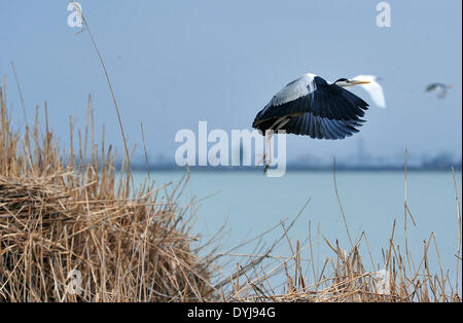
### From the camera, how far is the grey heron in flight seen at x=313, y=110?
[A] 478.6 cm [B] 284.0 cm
A

